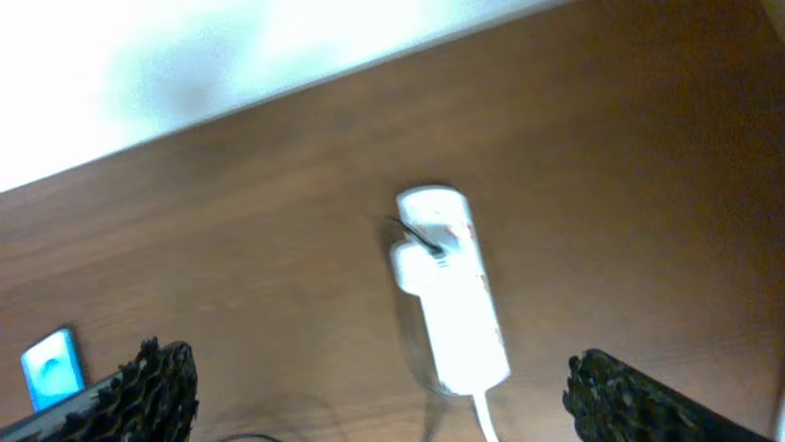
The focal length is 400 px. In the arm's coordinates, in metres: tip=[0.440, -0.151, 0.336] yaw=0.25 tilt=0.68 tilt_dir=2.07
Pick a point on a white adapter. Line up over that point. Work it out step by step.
White adapter: at (437, 259)
Spot straight below the gripper: (450, 323)
Error right in the picture ~ -0.009 m
Error up in the picture ~ 0.060 m
Picture right, in the arm's axes = (cos(yaw), sin(yaw)) = (cos(0.25), sin(0.25)) = (0.969, 0.247)
Picture up, in the arm's axes = (-sin(yaw), cos(yaw)) = (-0.247, 0.969)
Move = error right * picture right + error up * picture up = -0.009 * (0.969, 0.247) + 0.060 * (-0.247, 0.969) = (-0.024, 0.056) m
Target = tip + move = (0.440, -0.151) + (-0.024, 0.056) = (0.416, -0.095) m
Length of the move = sqrt((-0.024)**2 + 0.056**2) = 0.061 m
Already lined up (within 0.02 m)? 0.061 >= 0.02, so no
